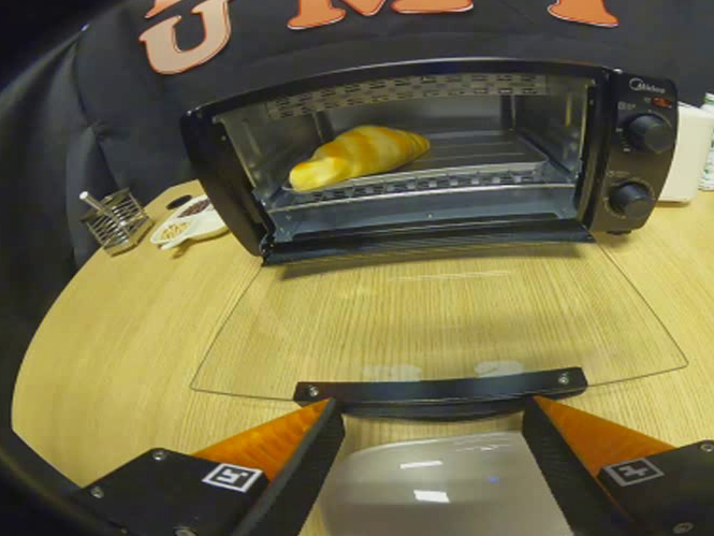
- Point to a striped bread roll, then give the depth in cm.
- (359, 155), 31 cm
- Distance to the toaster oven at pixel (434, 155) exceeds distance to the spot at pixel (565, 289) by how much? A rough figure will do.
- The toaster oven at pixel (434, 155) is farther by 14 cm.
- Point to any tray.
- (475, 167)
